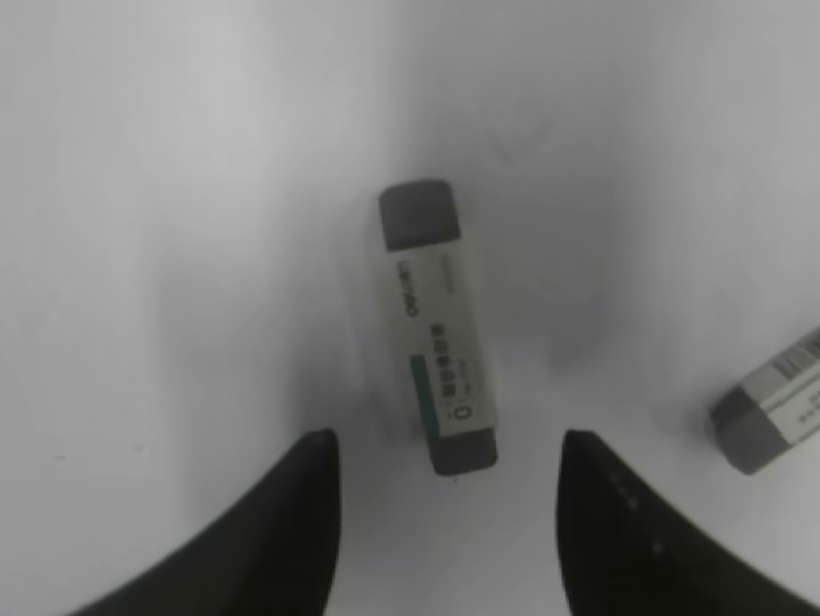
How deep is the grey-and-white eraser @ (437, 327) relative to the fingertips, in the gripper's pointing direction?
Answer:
1.1 inches in the pointing direction.
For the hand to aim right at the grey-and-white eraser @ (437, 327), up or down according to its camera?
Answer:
Shift up.
